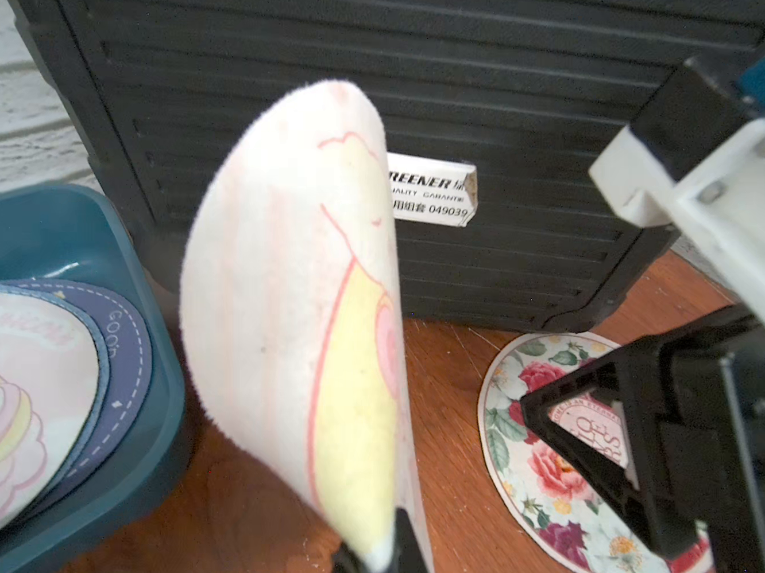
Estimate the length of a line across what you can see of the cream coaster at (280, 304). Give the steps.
Real span: about 7.0 cm
Edge pixels: (269, 108), (313, 510)
Apparent span = sqrt((313 - 269)^2 + (510 - 108)^2) = 404 px
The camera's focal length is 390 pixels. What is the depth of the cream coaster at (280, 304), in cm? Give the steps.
Distance = focal length * real span / apparent span = 390 * 7.0 / 404 = 6.8 cm
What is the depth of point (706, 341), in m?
0.120
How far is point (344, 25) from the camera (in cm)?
15.9
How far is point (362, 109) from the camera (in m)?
0.087
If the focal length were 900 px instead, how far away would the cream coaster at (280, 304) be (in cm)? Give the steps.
Distance = focal length * real span / apparent span = 900 * 7.0 / 404 = 15.6 cm
